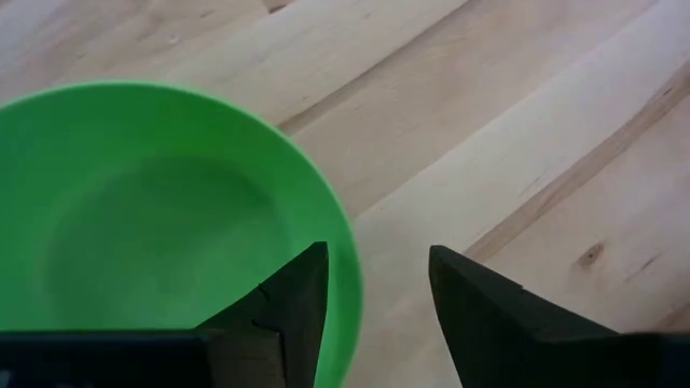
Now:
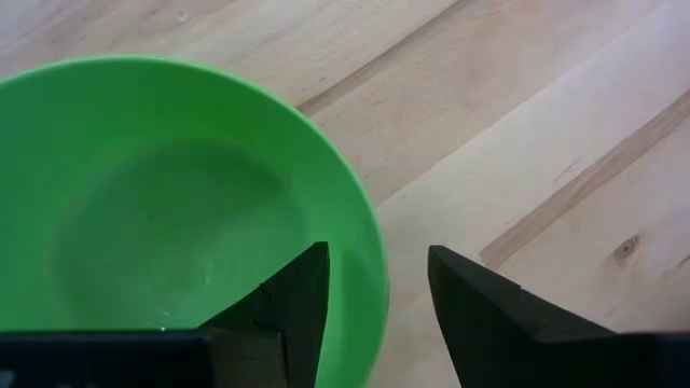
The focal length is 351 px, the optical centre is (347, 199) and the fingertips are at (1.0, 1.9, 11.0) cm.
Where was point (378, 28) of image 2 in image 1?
[359, 50]
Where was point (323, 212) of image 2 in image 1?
[303, 223]
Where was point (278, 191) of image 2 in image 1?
[262, 203]
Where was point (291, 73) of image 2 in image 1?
[274, 93]
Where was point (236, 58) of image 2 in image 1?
[222, 79]
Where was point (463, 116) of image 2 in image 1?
[438, 132]
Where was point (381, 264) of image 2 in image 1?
[359, 270]
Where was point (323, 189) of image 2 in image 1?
[305, 201]
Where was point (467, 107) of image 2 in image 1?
[443, 122]
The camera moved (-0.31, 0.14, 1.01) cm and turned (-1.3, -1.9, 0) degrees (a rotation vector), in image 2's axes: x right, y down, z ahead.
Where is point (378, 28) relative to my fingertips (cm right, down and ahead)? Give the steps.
Match in image 1: (359, 50)
Lens distortion: small, but there's too little parallax to triangulate reliably
Estimated depth ≈ 16.1 cm
Right of the camera = (x - centre x) × depth / focal length = (378 - 347) × 16.1 / 351 = 1.4 cm
Down from the camera = (y - centre y) × depth / focal length = (28 - 199) × 16.1 / 351 = -7.8 cm
Offset = (right, down, depth) - fingertips = (1.4, -7.8, 16.1) - (1.0, 1.9, 11.0) = (0.4, -9.7, 5.1) cm
Would the fingertips close on that exact spot? no
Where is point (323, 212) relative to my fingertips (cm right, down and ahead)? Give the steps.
Match in image 1: (303, 223)
Lens distortion: small
Without the rotation = (303, 223) rotated by (1.3, 1.9, 0) degrees = (315, 215)
Shift in x = 315 - 323 = -8 px, too small to triangulate
Estimated depth ≈ 13.9 cm
Right of the camera = (x - centre x) × depth / focal length = (323 - 347) × 13.9 / 351 = -1.0 cm
Down from the camera = (y - centre y) × depth / focal length = (212 - 199) × 13.9 / 351 = 0.5 cm
Offset = (right, down, depth) - fingertips = (-1.0, 0.5, 13.9) - (1.0, 1.9, 11.0) = (-2.0, -1.4, 2.9) cm
Would the fingertips close on that exact spot? no
